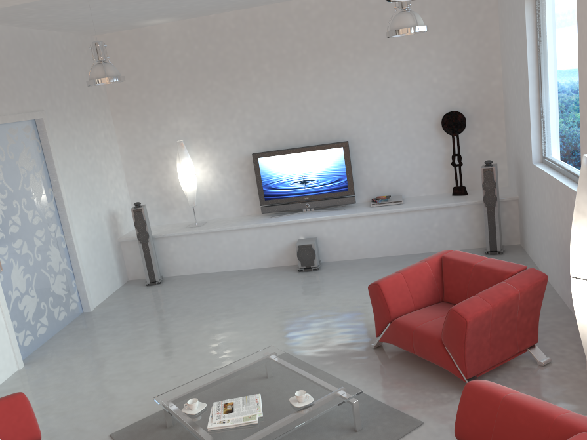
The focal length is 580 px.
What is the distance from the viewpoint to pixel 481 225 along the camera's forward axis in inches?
298

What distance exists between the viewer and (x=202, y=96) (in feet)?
27.3

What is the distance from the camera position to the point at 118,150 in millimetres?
8697

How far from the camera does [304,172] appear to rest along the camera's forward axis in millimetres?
8128

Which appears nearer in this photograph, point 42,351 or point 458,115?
point 42,351

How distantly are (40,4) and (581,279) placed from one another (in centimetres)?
523

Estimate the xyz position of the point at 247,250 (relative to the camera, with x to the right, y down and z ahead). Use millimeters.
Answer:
(-645, 424, 8159)

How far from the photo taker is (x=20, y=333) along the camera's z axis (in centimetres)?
621

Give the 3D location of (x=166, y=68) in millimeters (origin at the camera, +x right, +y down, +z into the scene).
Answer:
(-1802, -2154, 8311)

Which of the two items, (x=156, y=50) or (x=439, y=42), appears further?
(x=156, y=50)

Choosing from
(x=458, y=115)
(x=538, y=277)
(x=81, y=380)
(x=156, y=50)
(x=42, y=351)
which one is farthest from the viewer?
(x=156, y=50)

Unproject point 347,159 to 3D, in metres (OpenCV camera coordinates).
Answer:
(0.74, -0.83, 7.98)

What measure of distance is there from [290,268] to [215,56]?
3.13 metres

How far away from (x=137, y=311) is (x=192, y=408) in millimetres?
3354

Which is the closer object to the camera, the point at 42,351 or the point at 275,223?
the point at 42,351

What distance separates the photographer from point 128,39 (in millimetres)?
8295

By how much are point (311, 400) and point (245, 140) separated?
5.09 meters

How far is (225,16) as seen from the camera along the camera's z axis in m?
8.01

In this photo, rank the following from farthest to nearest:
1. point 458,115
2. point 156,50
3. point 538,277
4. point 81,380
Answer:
point 156,50 > point 458,115 > point 81,380 > point 538,277

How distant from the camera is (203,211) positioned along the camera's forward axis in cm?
875

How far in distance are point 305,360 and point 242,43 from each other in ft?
15.5

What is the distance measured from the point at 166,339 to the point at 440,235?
149 inches

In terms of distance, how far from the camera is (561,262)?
564 cm
